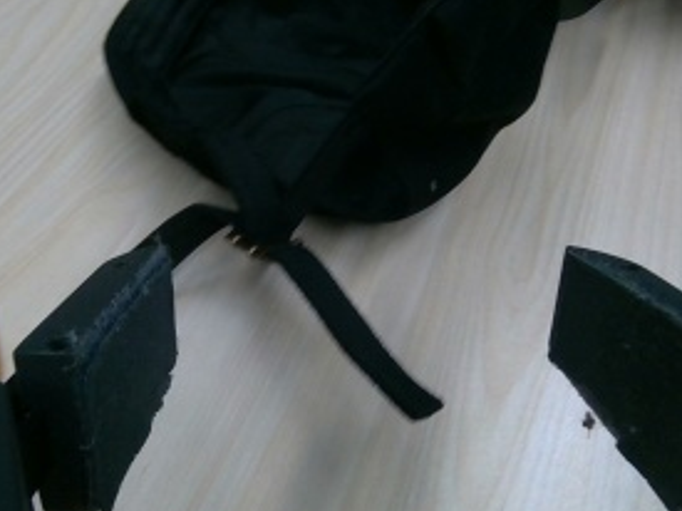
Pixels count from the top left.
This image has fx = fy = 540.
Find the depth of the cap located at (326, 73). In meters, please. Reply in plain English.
The camera is 0.273 m from the cap located at (326, 73).
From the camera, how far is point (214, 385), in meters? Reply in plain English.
Looks like 0.194 m.
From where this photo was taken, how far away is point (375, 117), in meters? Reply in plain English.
The camera is 0.172 m from point (375, 117).
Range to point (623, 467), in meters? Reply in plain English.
Roughly 0.186 m.
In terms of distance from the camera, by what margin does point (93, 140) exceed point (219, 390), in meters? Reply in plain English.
Roughly 0.063 m farther from the camera.
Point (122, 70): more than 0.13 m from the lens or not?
Yes.
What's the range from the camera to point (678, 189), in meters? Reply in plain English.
Around 0.254 m.
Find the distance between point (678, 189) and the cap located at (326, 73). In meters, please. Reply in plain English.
About 0.176 m apart.
